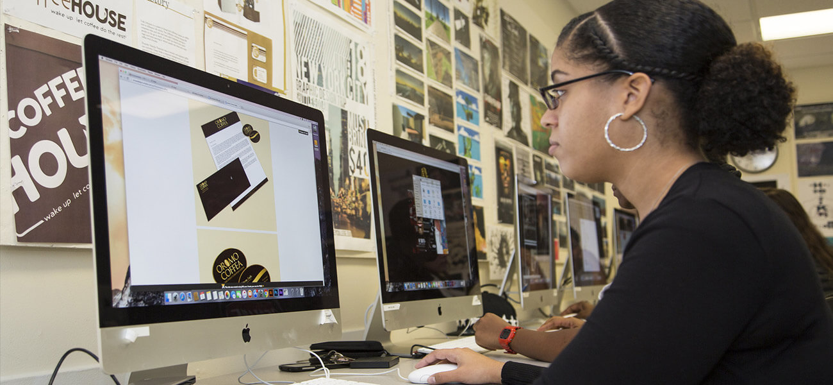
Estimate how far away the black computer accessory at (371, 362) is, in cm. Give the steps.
Endpoints: (349, 364), (399, 361)
True size: about 10.8 cm
Apparent size = sqrt((399 - 349)^2 + (364 - 361)^2) = 50 px
Focal length: about 620 px
Depth = focal length * true size / apparent size = 620 * 10.8 / 50 = 133.9 cm
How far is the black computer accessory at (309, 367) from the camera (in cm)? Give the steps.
Endpoints: (278, 367), (348, 367)
True size: about 15.3 cm
Apparent size = 348 - 278 = 70 px
Depth = focal length * true size / apparent size = 620 * 15.3 / 70 = 135.5 cm
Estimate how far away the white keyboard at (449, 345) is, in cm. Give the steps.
Endpoints: (417, 351), (488, 350)
True size: about 18.8 cm
Apparent size = sqrt((488 - 417)^2 + (351 - 350)^2) = 71 px
Depth = focal length * true size / apparent size = 620 * 18.8 / 71 = 164.2 cm
